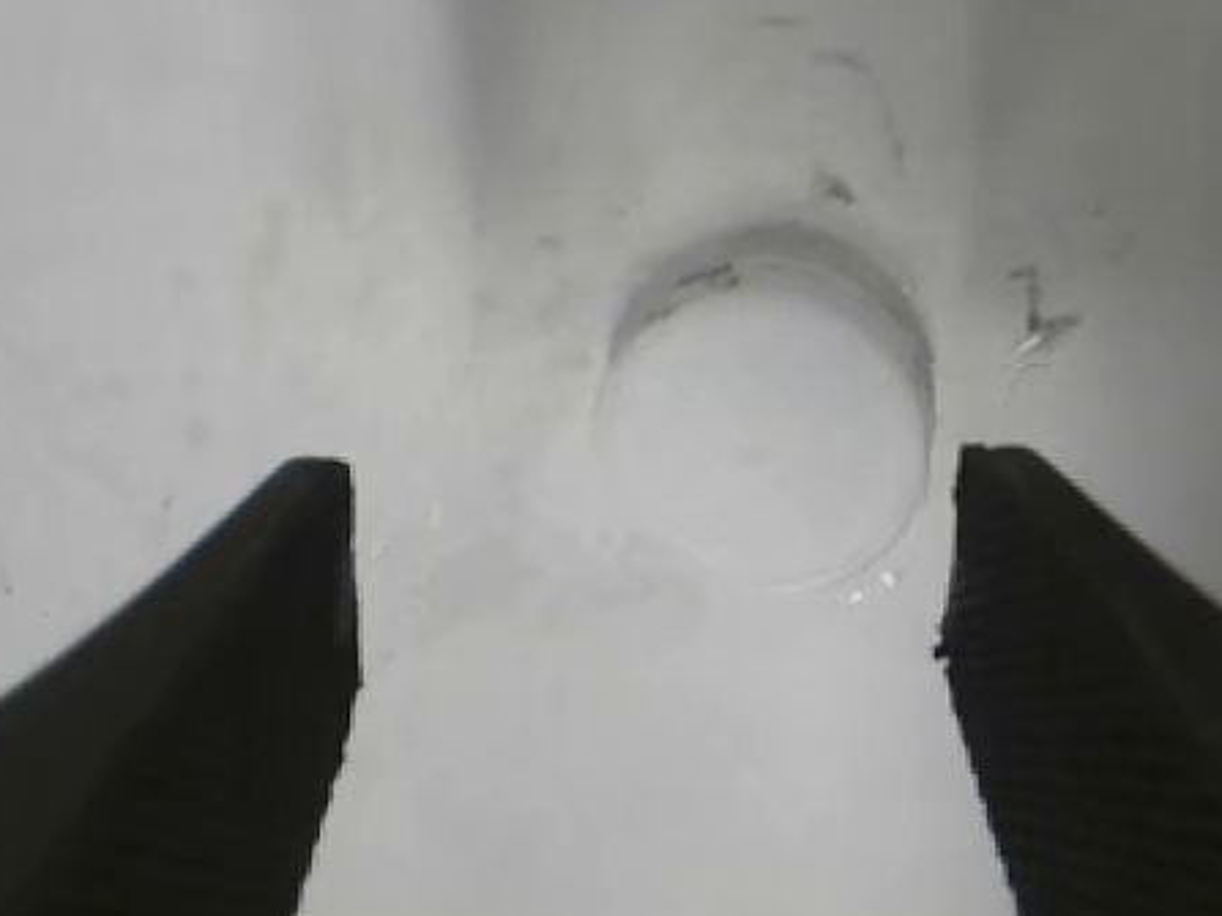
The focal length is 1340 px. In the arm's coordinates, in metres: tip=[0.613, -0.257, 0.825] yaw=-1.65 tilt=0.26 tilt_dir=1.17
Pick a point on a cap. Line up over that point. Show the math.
Cap: pixel (766, 408)
Going straight down, the gripper lands at: (722, 395)
Offset right in the picture ~ 0.005 m
Offset up in the picture ~ -0.002 m
Picture right, in the arm's axes = (cos(yaw), sin(yaw)) = (cos(-1.65), sin(-1.65)) = (-0.079, -0.997)
Picture up, in the arm's axes = (-sin(yaw), cos(yaw)) = (0.997, -0.079)
Move = offset right * picture right + offset up * picture up = 0.005 * (-0.079, -0.997) + (-0.002) * (0.997, -0.079) = (-0.002, -0.005) m
Target = tip + move = (0.613, -0.257) + (-0.002, -0.005) = (0.611, -0.262) m
Distance to move = sqrt((-0.002)**2 + (-0.005)**2) = 0.005 m
Lined up already (within 0.02 m)? 0.005 < 0.02, so yes
